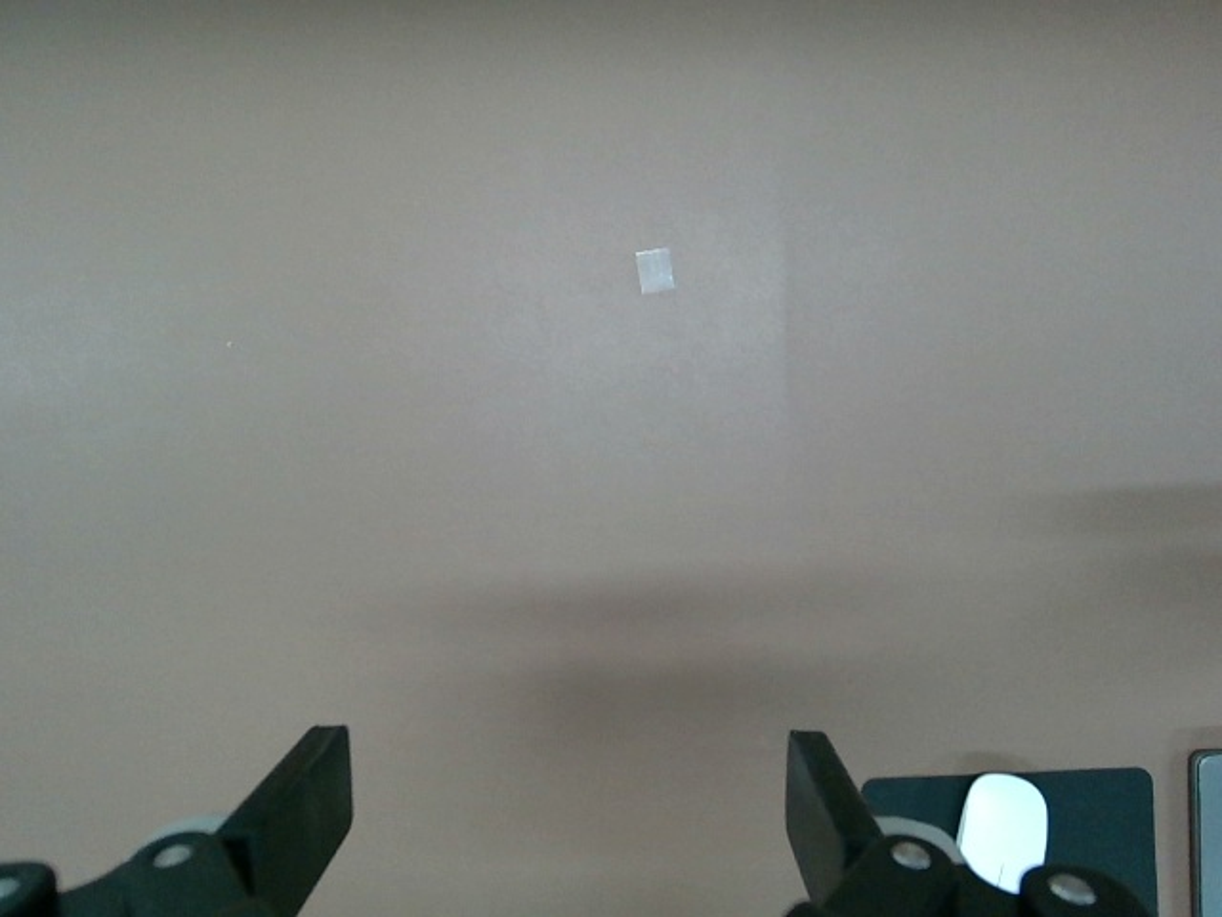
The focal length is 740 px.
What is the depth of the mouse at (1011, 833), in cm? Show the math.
Actual size ≈ 5.9 cm
Endpoints: (962, 817), (1045, 845)
Apparent size = √((1045 - 962)² + (845 - 817)²) = 88 px
Distance from the camera = focal length × actual size / apparent size = 740 × 5.9 / 88 = 49.6 cm
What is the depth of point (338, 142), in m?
0.533
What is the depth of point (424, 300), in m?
0.538
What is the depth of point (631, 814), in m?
0.555
